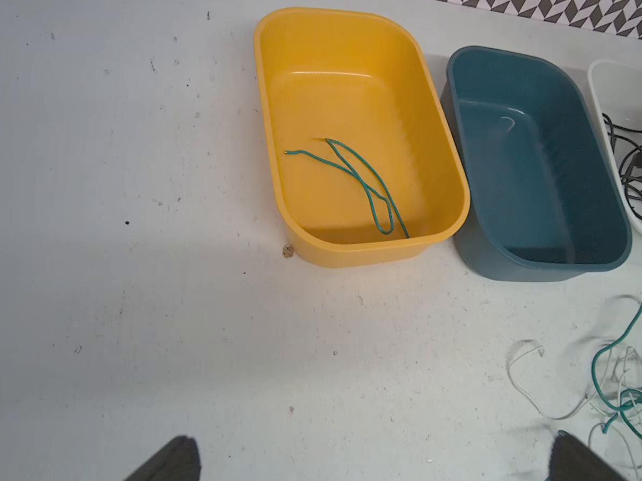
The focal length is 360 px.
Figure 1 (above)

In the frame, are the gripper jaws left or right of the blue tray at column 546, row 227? left
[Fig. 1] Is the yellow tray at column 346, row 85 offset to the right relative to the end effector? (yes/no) no
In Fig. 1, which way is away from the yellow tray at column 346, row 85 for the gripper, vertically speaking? down
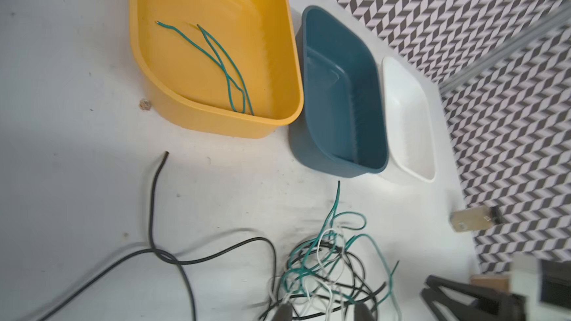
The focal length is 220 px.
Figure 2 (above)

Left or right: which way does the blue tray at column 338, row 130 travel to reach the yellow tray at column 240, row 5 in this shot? left
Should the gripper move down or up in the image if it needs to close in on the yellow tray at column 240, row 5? up
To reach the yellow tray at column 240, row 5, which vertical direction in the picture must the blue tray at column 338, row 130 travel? up
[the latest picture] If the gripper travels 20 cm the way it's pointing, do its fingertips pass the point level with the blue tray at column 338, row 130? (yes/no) no
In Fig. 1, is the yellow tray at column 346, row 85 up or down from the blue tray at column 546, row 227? up
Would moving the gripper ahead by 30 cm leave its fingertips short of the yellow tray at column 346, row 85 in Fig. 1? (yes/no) yes
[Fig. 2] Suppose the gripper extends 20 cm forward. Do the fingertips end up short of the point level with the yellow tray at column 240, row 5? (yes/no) yes
